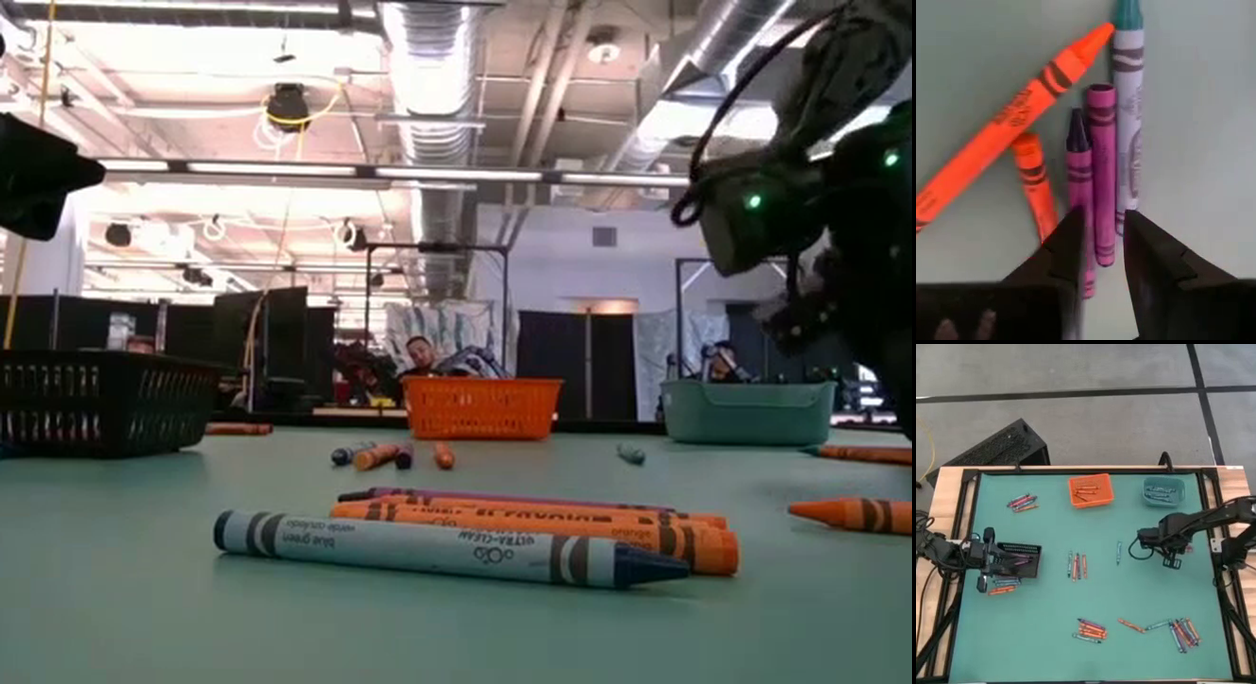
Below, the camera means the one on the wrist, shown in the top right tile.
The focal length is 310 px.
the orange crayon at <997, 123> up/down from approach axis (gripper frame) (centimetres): up 3.7
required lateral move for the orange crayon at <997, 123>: left
